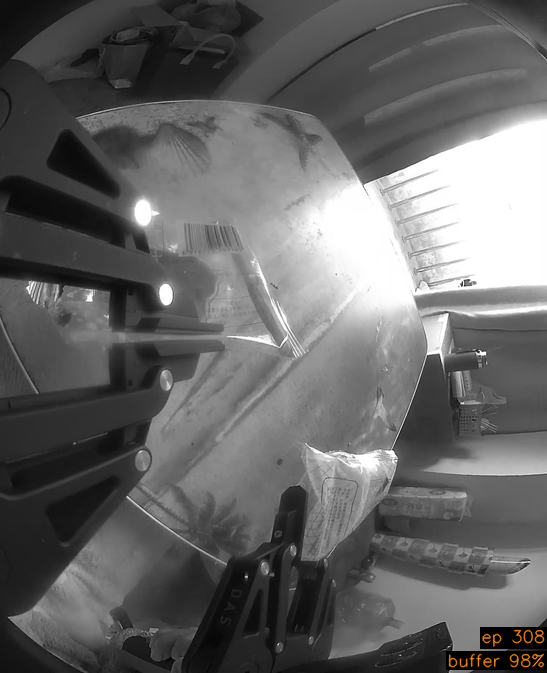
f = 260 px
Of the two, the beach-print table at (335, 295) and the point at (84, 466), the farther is the beach-print table at (335, 295).
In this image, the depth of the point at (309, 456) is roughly 13.1 cm.
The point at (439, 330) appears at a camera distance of 97.6 cm.
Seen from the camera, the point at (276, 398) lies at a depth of 23.5 cm.
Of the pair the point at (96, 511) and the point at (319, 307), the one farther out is the point at (319, 307).
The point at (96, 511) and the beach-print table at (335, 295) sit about 31.1 cm from each other.
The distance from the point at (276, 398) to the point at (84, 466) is 19.7 cm.
